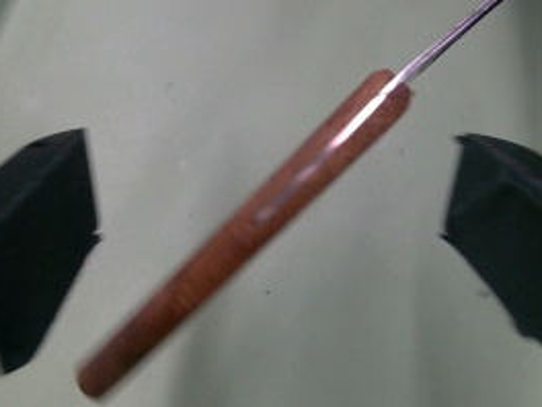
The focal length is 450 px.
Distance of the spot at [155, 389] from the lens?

~15.8 centimetres

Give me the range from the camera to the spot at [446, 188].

~19.3 centimetres

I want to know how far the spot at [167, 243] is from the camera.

~17.4 centimetres

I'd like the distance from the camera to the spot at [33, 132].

~18.2 centimetres

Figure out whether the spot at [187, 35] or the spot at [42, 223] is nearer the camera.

The spot at [42, 223]

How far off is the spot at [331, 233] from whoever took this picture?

~18.2 centimetres

